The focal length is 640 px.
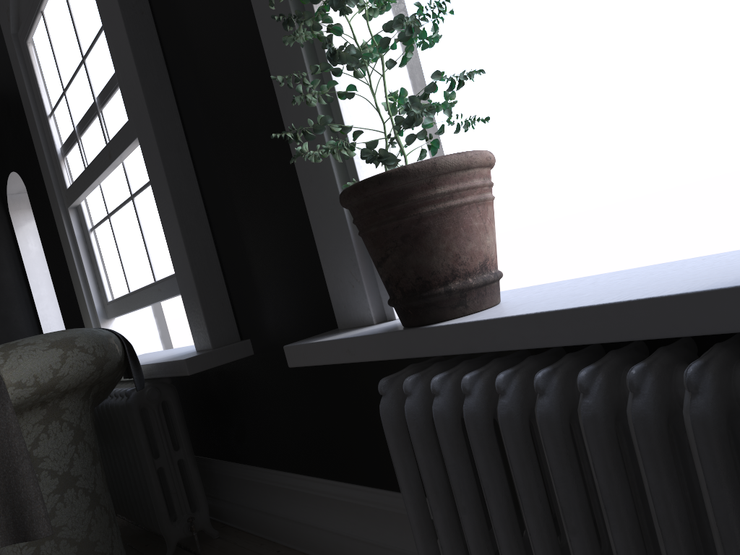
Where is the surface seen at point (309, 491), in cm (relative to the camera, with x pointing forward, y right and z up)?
(255, -24, -80)

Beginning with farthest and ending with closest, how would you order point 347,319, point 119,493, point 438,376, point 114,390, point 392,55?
point 119,493 → point 114,390 → point 392,55 → point 347,319 → point 438,376

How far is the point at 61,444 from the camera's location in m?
2.16

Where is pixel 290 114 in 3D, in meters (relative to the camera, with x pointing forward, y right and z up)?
(1.88, -0.23, 0.52)

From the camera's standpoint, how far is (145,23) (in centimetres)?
268

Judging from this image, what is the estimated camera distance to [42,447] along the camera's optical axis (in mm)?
2089

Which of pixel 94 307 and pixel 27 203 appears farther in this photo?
pixel 27 203

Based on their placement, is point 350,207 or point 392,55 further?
point 392,55

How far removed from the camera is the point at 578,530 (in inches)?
43.0

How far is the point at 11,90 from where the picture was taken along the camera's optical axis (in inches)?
186

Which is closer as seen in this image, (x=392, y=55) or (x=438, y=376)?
(x=438, y=376)

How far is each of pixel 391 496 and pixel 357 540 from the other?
1.00 feet

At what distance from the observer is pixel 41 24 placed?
3.60 meters

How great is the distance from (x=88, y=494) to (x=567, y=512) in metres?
1.78

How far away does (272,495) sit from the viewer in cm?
281

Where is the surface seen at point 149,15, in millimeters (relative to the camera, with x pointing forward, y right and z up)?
(2699, -930, 1157)

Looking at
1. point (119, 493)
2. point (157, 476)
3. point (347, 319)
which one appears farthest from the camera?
point (119, 493)

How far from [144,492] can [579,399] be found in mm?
2534

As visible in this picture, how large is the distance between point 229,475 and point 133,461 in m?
0.46

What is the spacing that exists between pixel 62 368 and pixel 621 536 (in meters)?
1.68

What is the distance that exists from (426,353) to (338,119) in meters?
0.73

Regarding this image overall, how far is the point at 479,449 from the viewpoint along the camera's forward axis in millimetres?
1224

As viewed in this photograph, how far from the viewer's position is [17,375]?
6.17 ft
